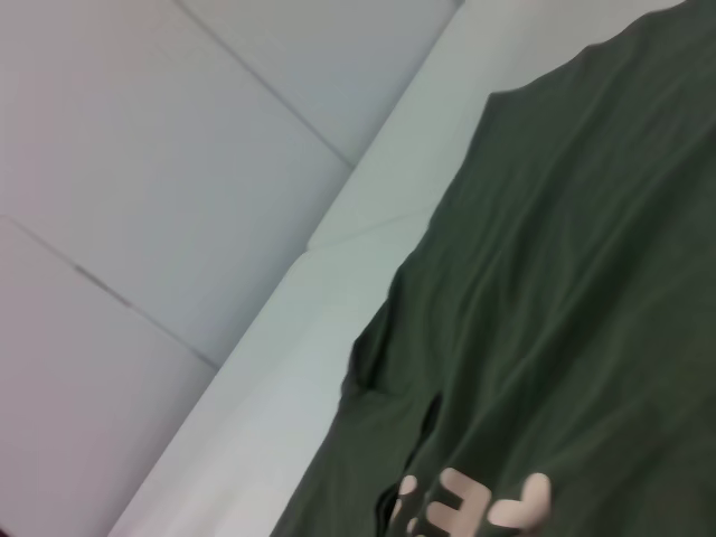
farther item, the surface at <388, 31> vs the surface at <176, 358>	The surface at <388, 31>
the surface at <367, 498> z distance from camera	44.5 cm
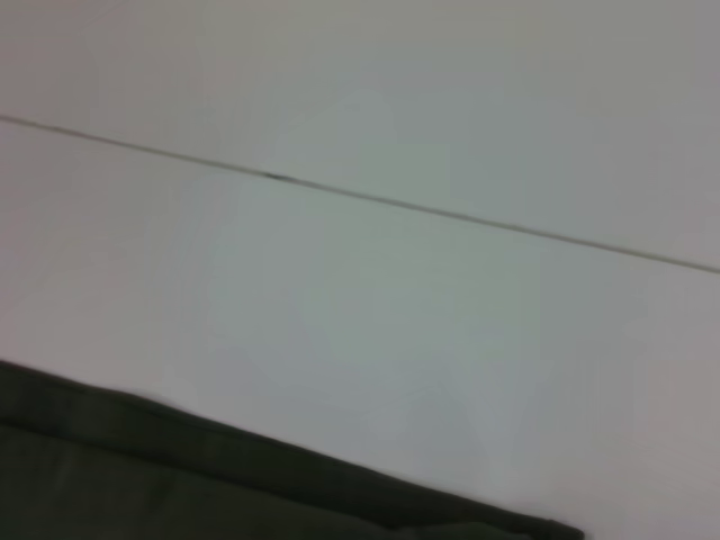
farther item, the surface at <314, 127> vs the surface at <521, 348>	The surface at <314, 127>
the surface at <305, 494> z distance from camera	23.5 cm
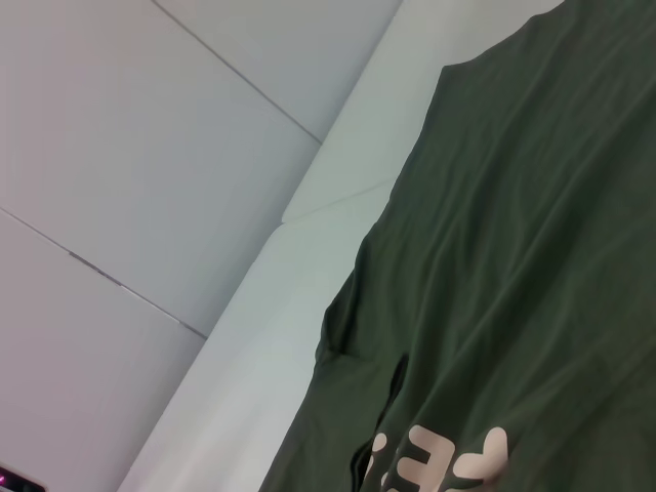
farther item, the surface at <276, 271> vs the surface at <547, 327>	The surface at <276, 271>
the surface at <443, 465> z distance from camera	37.4 cm
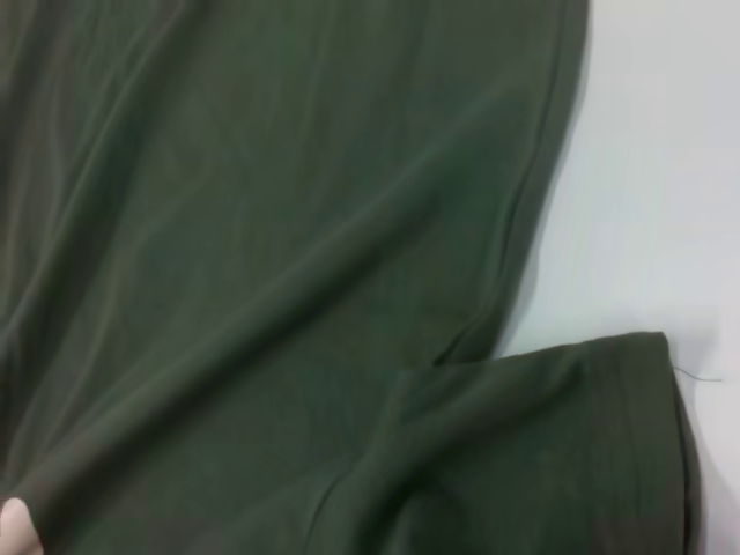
farther item, the surface at <298, 167> vs the surface at <653, 295>	The surface at <298, 167>
the surface at <308, 281> z distance from camera	26.7 cm
